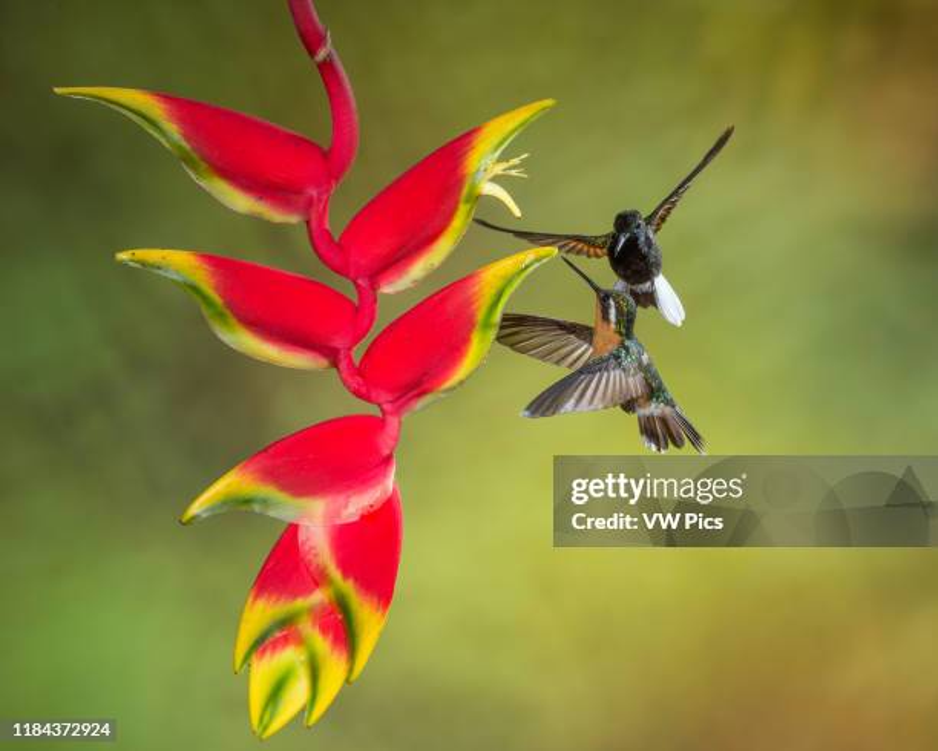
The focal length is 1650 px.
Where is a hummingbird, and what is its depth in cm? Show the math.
Position in the image: (632, 245)
Opposite edges: (475, 221), (730, 135)
Size in pixels = sqrt((730 - 475)^2 + (221 - 135)^2) = 269 px
Physical size ≈ 10.3 cm
Depth = focal length * physical size / size in pixels = 1650 * 10.3 / 269 = 63.2 cm
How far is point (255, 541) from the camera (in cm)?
63.6
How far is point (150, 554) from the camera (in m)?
0.637
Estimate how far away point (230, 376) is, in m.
0.637
